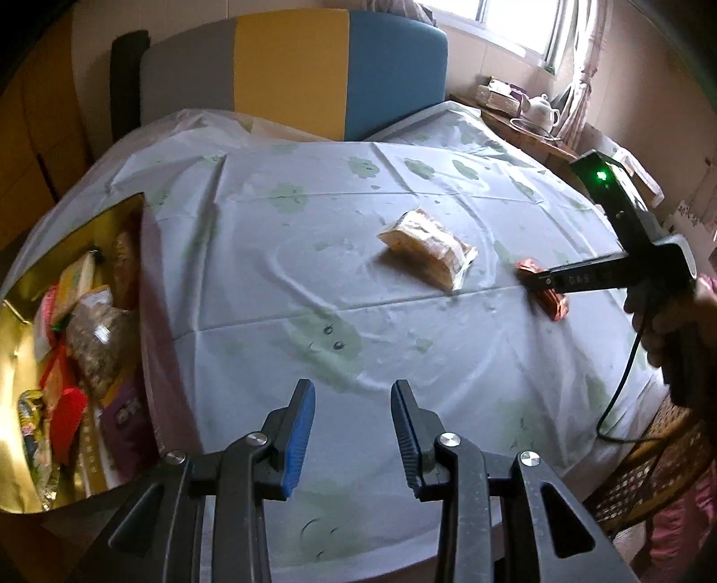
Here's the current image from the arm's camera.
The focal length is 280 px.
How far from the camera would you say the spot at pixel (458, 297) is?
Depth: 9.2 inches.
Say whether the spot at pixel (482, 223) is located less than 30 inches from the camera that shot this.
Yes.
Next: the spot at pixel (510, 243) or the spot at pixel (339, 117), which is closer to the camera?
The spot at pixel (510, 243) is nearer.
